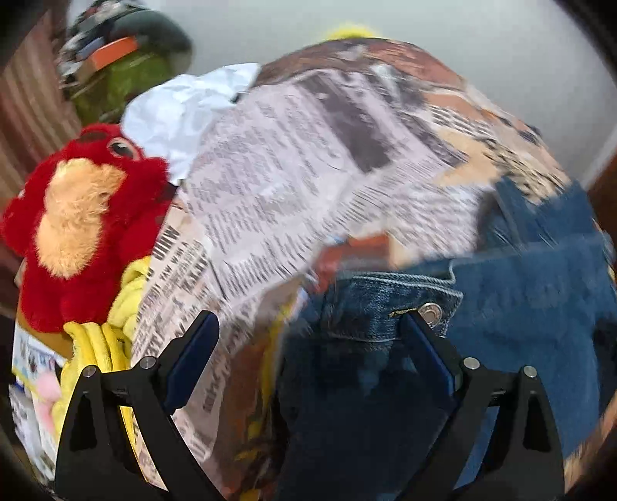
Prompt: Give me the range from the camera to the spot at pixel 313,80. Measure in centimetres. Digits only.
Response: 26.7

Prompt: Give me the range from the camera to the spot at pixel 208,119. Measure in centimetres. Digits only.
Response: 26.1

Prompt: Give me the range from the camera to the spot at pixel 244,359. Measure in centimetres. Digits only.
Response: 14.7

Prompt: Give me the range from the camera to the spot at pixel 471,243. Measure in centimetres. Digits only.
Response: 17.3

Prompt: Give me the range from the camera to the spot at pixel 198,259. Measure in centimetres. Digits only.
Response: 18.2

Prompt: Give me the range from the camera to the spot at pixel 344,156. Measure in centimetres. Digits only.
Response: 24.1

